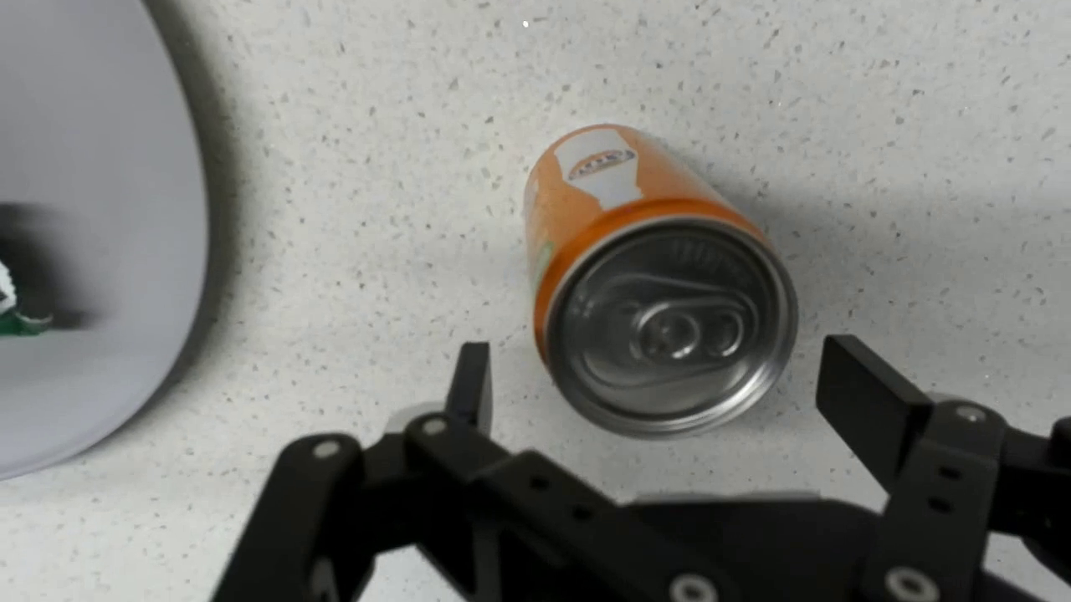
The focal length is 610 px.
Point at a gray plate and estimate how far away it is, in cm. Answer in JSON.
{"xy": [102, 178], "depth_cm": 20.7}
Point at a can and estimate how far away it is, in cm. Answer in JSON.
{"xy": [663, 316], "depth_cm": 12.8}
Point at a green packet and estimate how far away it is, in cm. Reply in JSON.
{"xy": [23, 323], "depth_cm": 21.0}
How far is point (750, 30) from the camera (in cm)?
20.2
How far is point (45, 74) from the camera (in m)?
0.192
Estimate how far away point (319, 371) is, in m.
0.247
